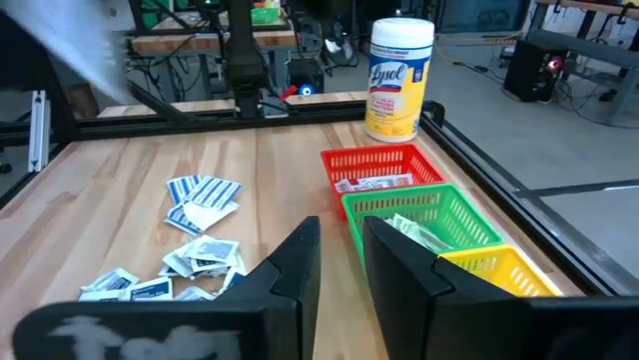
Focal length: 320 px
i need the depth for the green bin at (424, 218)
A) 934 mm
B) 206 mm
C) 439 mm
C) 439 mm
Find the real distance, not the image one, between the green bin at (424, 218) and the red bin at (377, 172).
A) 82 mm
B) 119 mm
B) 119 mm
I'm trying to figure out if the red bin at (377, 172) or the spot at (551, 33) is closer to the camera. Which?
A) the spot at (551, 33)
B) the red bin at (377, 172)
B) the red bin at (377, 172)
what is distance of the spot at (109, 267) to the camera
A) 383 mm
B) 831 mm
A) 383 mm
